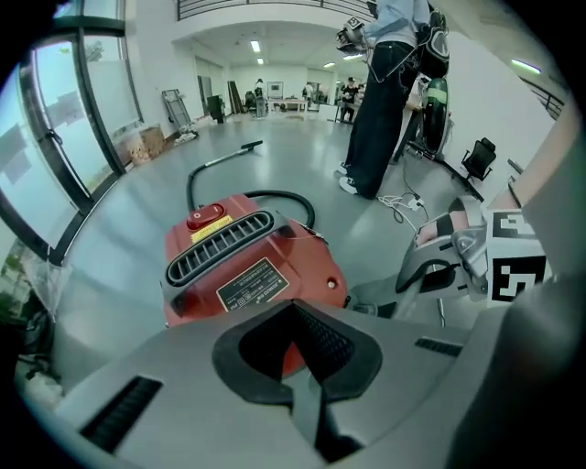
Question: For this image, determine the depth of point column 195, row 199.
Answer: About 32.7 in.

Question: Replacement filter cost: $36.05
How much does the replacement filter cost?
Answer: The replacement filter costs $36.05.

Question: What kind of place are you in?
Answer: A large, bright indoor hall

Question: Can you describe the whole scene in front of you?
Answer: A red machine with a black handle and a hose sits on a smooth grey floor just beyond my gripper. A person in dark trousers stands nearby with a backpack and cables, and there are glass doors on the left. More people and furniture can be seen at the far end of the room.

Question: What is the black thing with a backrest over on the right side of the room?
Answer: It is a black office chair.

